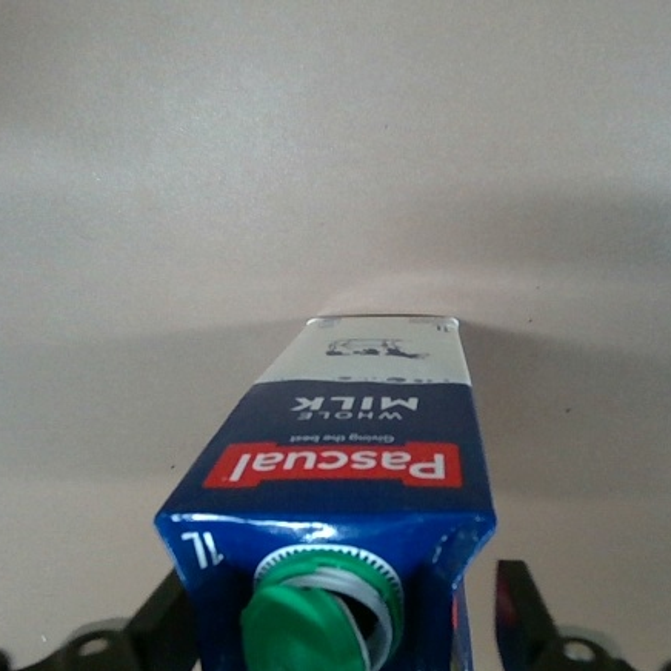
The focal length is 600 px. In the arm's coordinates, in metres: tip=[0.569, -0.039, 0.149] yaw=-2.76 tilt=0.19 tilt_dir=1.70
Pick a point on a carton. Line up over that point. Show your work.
Carton: at (357, 447)
Spot straight below the gripper: (384, 414)
Error right in the image ~ 0.003 m
Error up in the image ~ 0.047 m, after correcting for the viewing angle (in raw pixels, the point is below the landing spot)
Image right, in the arm's axes = (cos(yaw), sin(yaw)) = (cos(-2.76), sin(-2.76)) = (-0.928, -0.372)
Image up, in the arm's axes = (-sin(yaw), cos(yaw)) = (0.372, -0.928)
Move = error right * image right + error up * image up = 0.003 * (-0.928, -0.372) + 0.047 * (0.372, -0.928) = (0.015, -0.045) m
Goal = tip + move = (0.569, -0.039) + (0.015, -0.045) = (0.584, -0.084) m
Distance to move = sqrt(0.015**2 + (-0.045)**2) = 0.047 m
Lined up to begin with (within 0.02 m)? 0.047 >= 0.02, so no
